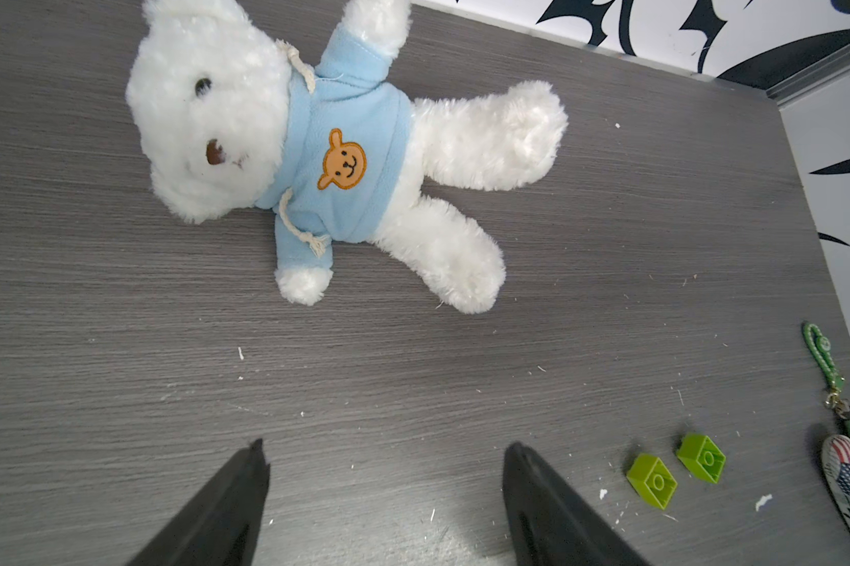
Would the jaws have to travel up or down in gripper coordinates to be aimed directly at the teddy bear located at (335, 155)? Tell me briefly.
Shift up.

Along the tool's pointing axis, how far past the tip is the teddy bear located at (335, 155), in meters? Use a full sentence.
Along the gripper's pointing direction, the teddy bear located at (335, 155) lies ahead of the fingertips by 0.187 m.

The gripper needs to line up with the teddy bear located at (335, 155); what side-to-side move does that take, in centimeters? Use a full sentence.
Relative to the jaws, the side-to-side position of the teddy bear located at (335, 155) is 2.9 cm to the left.

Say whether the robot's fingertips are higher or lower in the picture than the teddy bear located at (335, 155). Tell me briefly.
In the picture, the robot's fingertips appear lower than the teddy bear located at (335, 155).

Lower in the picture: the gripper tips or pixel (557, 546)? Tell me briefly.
In the picture, pixel (557, 546) appears lower than the gripper tips.

